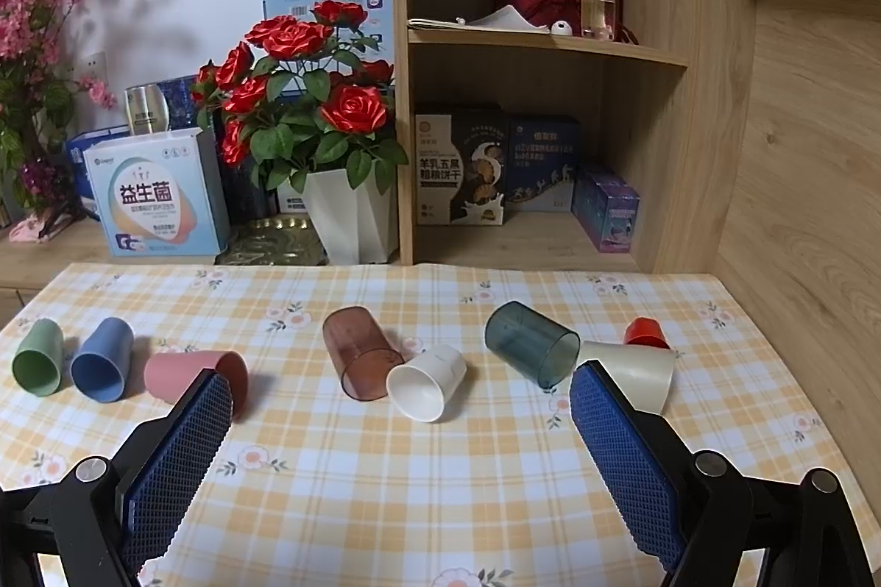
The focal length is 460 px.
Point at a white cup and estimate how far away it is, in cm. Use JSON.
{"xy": [422, 387], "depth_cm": 44.1}
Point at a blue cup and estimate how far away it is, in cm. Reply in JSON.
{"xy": [99, 370], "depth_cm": 46.9}
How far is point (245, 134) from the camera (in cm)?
58.5
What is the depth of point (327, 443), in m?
0.41
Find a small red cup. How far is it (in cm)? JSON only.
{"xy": [643, 330], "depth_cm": 46.9}
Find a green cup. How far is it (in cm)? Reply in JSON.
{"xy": [37, 360], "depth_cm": 46.3}
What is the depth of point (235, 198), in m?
0.89
